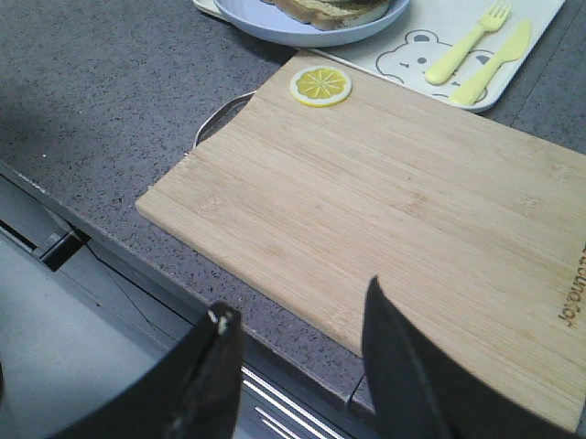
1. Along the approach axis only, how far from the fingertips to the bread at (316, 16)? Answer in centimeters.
41.8
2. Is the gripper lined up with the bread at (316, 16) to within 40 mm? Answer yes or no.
No.
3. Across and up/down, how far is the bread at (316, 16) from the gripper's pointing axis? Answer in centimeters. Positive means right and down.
2.1, -9.4
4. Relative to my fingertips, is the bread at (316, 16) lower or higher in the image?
Higher.
